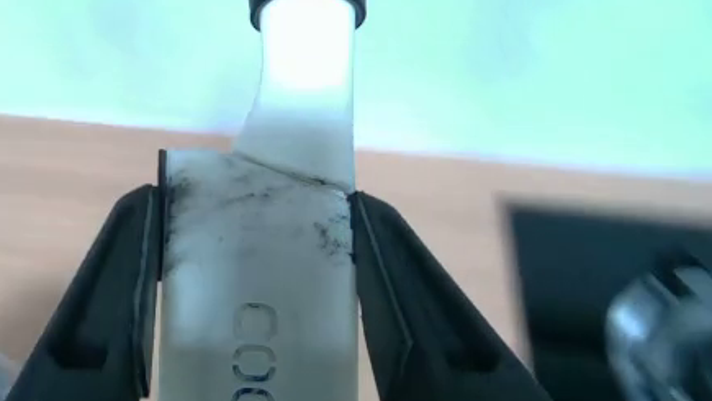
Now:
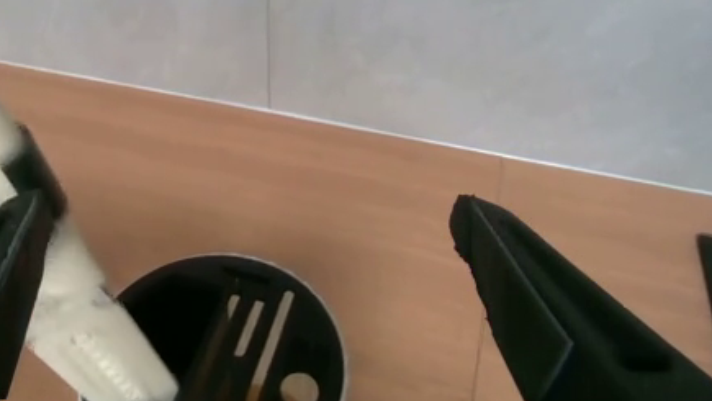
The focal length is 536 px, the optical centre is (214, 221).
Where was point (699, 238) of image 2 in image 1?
[511, 214]
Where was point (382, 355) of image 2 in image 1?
hidden
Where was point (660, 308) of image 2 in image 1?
[476, 295]
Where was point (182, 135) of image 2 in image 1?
out of view
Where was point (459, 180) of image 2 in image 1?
hidden
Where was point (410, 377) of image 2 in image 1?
out of view
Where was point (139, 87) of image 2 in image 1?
out of view
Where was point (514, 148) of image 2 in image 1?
hidden
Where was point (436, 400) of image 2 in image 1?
out of view
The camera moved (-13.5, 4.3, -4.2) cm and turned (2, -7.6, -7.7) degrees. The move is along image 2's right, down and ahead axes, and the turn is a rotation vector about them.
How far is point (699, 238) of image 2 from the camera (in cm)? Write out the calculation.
Match in image 1: (511, 214)
Lens distortion: too large to triangulate
Estimated depth ~ 58.9 cm
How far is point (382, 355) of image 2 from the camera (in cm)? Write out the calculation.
Match in image 1: hidden, so can't triangulate
Estimated depth ~ 52.2 cm
